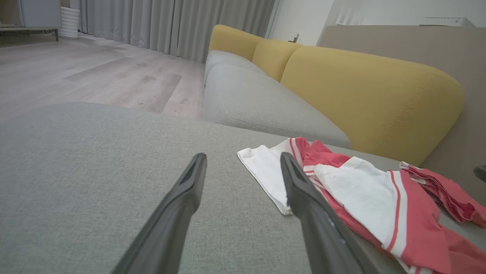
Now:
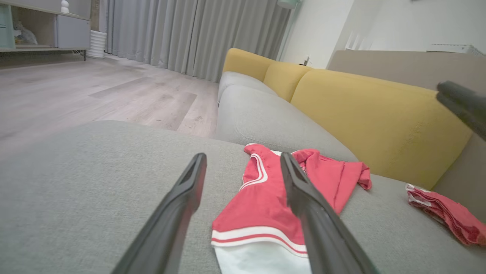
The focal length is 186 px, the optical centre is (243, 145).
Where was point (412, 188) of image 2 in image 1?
[406, 165]
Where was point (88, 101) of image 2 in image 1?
[62, 85]
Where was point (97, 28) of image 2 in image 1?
[68, 4]
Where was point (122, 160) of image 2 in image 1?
[84, 146]
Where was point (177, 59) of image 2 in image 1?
[160, 38]
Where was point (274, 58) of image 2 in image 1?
[262, 35]
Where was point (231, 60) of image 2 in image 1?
[216, 38]
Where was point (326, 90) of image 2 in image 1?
[317, 67]
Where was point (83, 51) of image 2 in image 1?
[55, 30]
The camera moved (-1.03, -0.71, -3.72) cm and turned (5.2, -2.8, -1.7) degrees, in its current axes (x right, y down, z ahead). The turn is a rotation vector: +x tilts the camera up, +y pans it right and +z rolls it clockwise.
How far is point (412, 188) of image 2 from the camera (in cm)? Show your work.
Same point in image 1: (406, 165)
Lens distortion: too large to triangulate
Depth by eye ≈ 40.5 cm
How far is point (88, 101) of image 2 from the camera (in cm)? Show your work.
Same point in image 1: (62, 85)
Lens distortion: too large to triangulate
Depth by eye ≈ 127.1 cm
